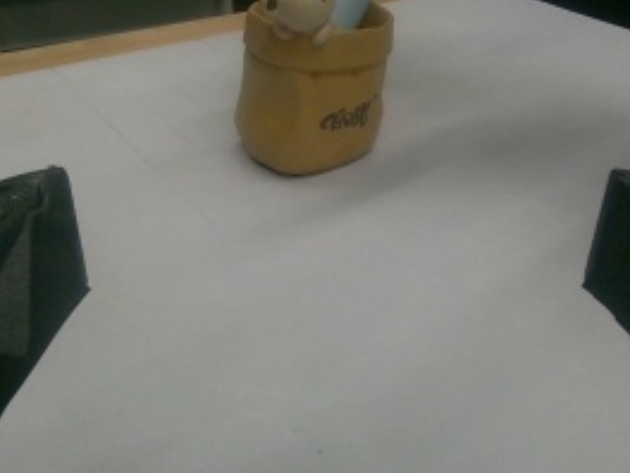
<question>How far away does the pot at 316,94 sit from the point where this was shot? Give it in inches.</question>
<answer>10.0 inches.</answer>
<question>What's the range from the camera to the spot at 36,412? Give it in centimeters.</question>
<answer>Roughly 16.9 centimeters.</answer>
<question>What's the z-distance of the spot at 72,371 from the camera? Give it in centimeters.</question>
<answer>Roughly 18.2 centimeters.</answer>
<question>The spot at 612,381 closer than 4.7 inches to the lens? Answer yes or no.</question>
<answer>no</answer>
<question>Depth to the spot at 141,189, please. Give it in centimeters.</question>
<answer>About 26.6 centimeters.</answer>
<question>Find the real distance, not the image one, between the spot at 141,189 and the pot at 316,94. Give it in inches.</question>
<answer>Roughly 4.0 inches.</answer>
